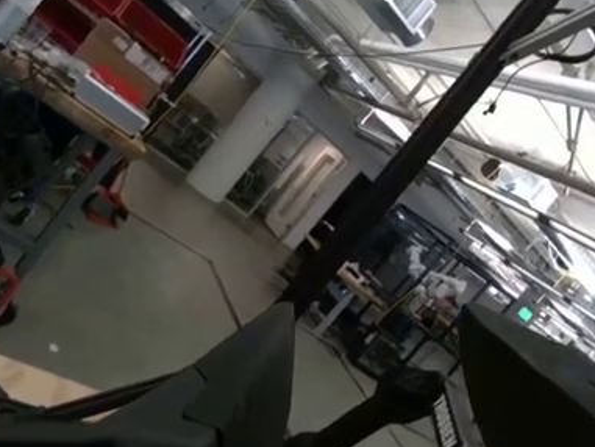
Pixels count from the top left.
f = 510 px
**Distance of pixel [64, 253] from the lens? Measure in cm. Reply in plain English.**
In this image, the depth of pixel [64, 253] is roughly 343.6 centimeters.

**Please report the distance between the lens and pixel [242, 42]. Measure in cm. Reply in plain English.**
In this image, the depth of pixel [242, 42] is roughly 587.9 centimeters.

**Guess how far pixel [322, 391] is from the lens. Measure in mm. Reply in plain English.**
The distance between the lens and pixel [322, 391] is 4498 millimeters.

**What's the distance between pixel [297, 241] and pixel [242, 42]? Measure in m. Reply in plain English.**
The Euclidean distance from pixel [297, 241] to pixel [242, 42] measures 2.393 meters.

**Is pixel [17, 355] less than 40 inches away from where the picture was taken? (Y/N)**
N

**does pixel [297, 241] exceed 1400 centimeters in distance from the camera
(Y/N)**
N

